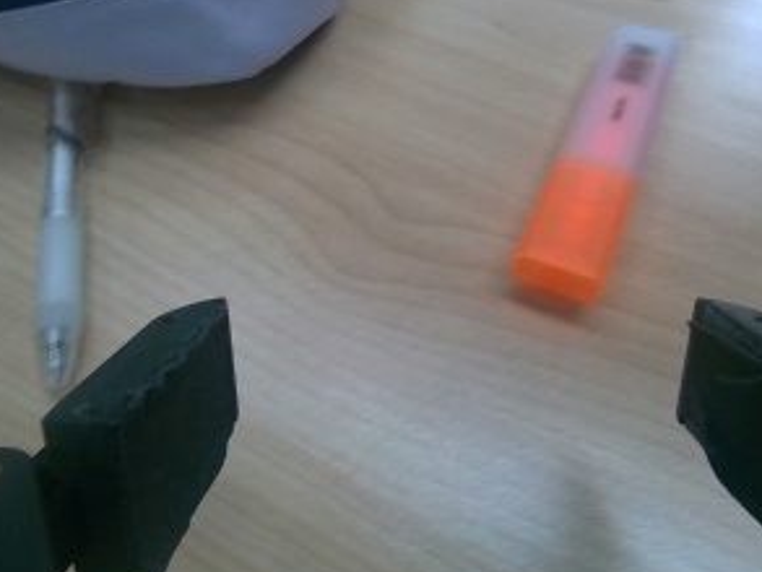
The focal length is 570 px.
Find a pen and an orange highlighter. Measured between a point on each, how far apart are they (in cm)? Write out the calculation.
Pen: at (74, 110), depth ≈ 19.3 cm
Orange highlighter: at (576, 227), depth ≈ 14.8 cm
Difference in the image plane ≈ 16.5 cm
Depth difference = 19.3 − 14.8 = 4.5 cm
Total distance = √(difference in the image plane² + depth difference²) = √(16.5² + 4.5²) = 17.1 cm
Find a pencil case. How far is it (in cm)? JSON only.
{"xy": [146, 35], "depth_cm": 16.3}
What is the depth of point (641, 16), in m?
0.228
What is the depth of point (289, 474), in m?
0.131
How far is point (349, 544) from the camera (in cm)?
12.3
